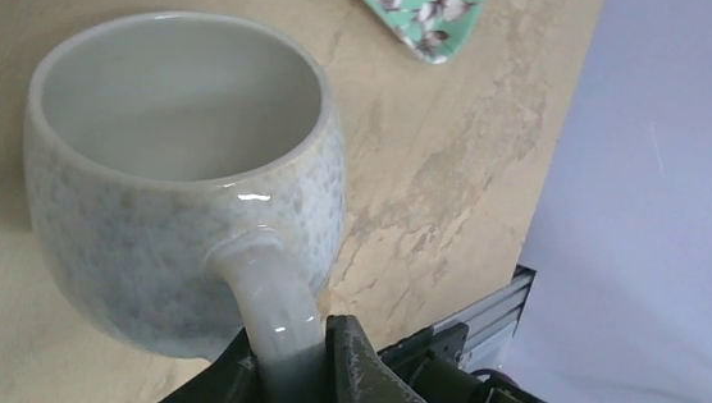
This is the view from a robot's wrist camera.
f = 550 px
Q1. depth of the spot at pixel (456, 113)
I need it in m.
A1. About 0.43 m.

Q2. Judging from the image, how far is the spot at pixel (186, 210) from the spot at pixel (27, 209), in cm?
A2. About 10 cm.

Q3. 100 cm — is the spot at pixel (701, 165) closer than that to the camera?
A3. Yes.

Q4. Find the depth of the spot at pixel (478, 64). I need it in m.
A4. About 0.43 m.

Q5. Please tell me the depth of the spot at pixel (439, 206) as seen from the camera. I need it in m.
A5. About 0.46 m.

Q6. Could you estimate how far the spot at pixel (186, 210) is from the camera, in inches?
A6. About 5 in.

